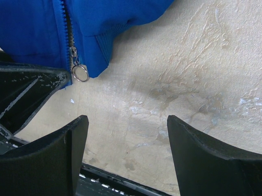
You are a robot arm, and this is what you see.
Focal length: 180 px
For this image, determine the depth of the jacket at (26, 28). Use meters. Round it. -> 0.16 m
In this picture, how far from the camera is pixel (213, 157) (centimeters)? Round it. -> 7 cm
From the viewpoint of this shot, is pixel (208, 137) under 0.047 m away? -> no
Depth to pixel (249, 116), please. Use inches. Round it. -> 6 in
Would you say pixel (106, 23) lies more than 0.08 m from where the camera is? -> yes
